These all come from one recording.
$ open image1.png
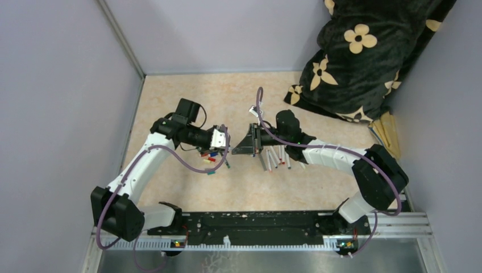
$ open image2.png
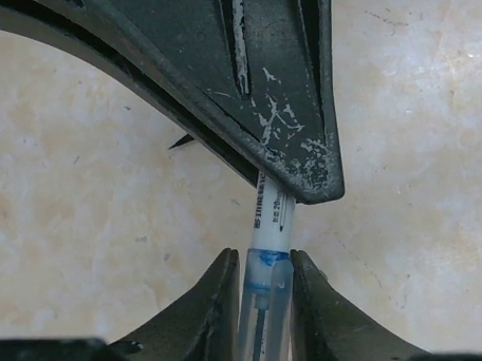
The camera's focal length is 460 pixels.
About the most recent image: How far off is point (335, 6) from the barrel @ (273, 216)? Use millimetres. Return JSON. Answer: {"answer_mm": 267}
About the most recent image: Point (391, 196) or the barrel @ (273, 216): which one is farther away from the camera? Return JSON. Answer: {"answer": "point (391, 196)"}
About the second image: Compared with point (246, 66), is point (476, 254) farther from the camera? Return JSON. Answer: {"answer": true}
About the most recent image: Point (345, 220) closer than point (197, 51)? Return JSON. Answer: {"answer": false}
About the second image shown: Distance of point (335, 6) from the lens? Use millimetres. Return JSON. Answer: {"answer_mm": 342}
